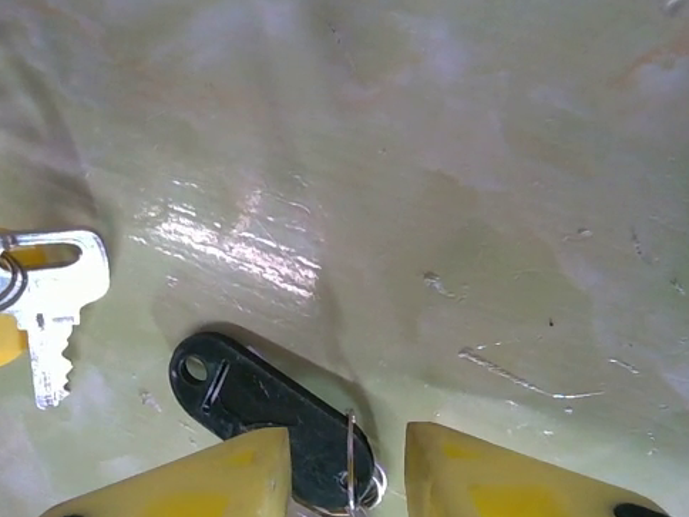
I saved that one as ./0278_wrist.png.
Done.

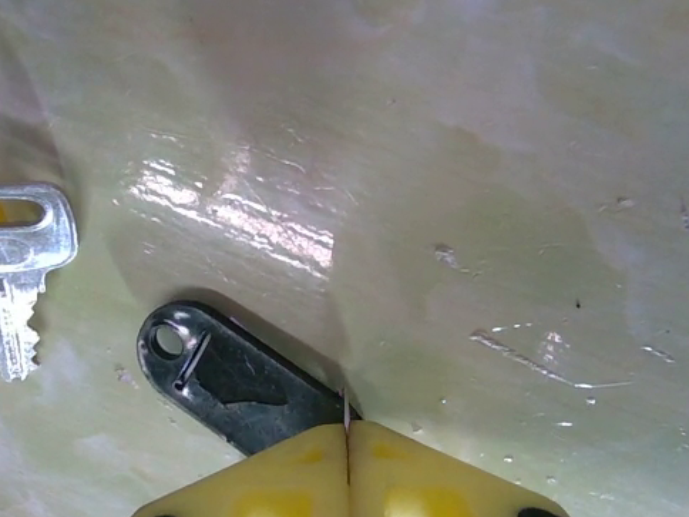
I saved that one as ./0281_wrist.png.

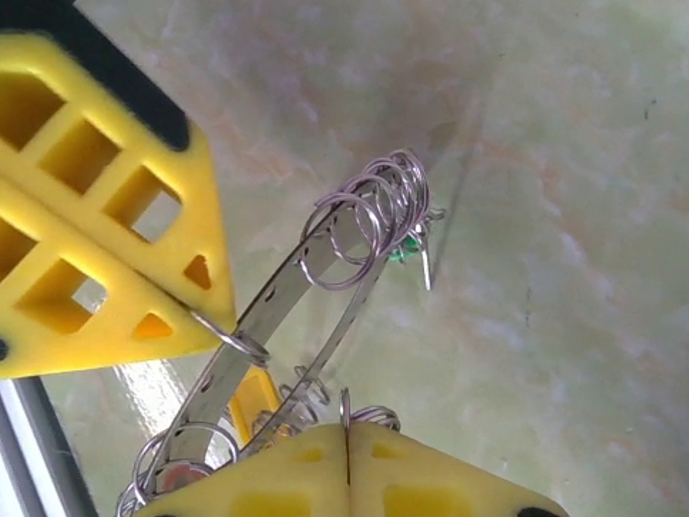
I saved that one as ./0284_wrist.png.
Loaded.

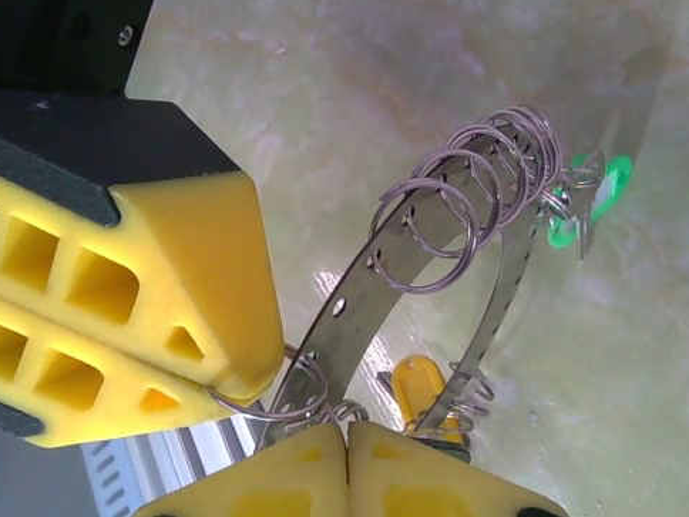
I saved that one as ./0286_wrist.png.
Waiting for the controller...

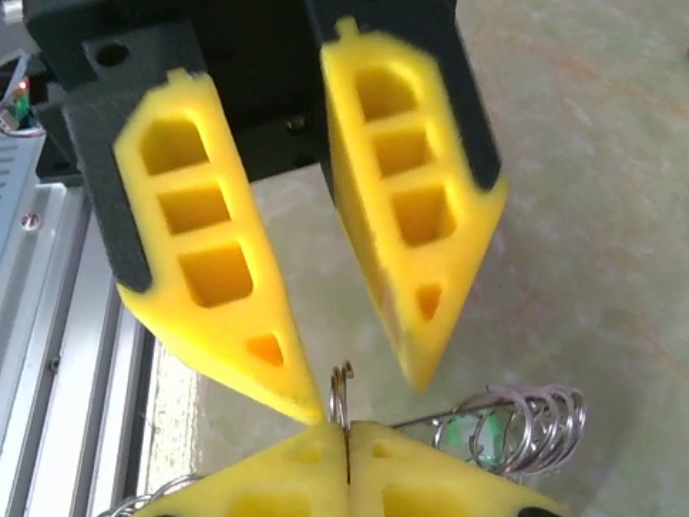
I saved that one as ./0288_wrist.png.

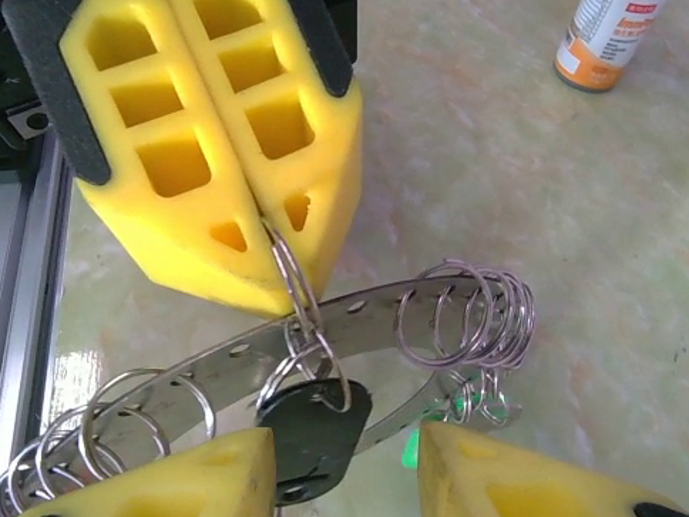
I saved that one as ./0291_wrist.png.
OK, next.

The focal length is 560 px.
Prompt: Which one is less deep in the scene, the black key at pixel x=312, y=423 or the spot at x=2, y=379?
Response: black key at pixel x=312, y=423

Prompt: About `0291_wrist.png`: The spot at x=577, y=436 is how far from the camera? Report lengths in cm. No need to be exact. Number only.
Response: 28

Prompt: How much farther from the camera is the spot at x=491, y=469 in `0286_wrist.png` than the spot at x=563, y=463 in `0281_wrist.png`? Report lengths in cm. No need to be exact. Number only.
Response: 14

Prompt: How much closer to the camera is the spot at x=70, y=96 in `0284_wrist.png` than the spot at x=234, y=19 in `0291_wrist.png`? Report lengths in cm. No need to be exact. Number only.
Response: 2

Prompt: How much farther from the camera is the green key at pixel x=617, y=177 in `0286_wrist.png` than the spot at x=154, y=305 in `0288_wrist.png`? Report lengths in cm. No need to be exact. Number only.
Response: 14

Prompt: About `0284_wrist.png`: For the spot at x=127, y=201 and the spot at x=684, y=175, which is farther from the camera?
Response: spot at x=684, y=175

